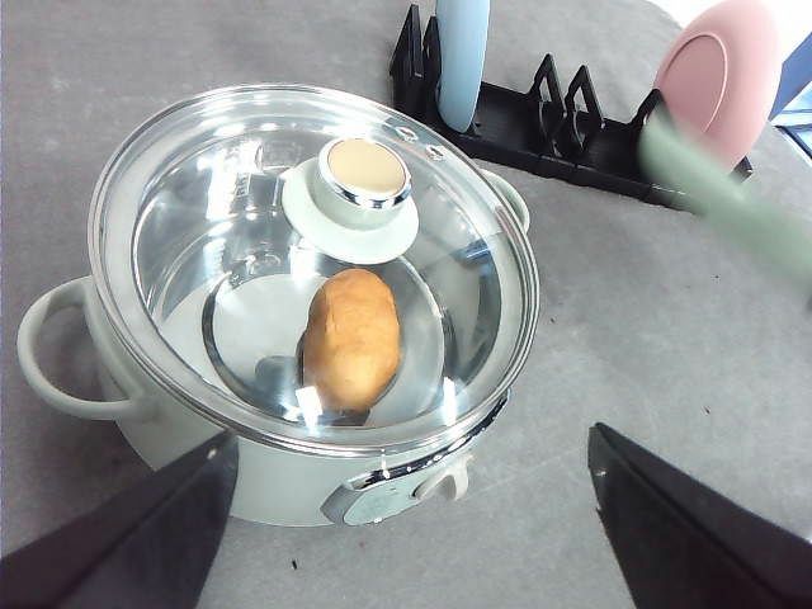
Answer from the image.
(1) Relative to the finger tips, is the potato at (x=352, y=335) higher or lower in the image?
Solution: higher
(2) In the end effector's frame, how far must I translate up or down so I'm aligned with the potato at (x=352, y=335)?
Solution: down 6.2 centimeters
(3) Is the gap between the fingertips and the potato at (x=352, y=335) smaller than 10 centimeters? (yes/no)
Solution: no
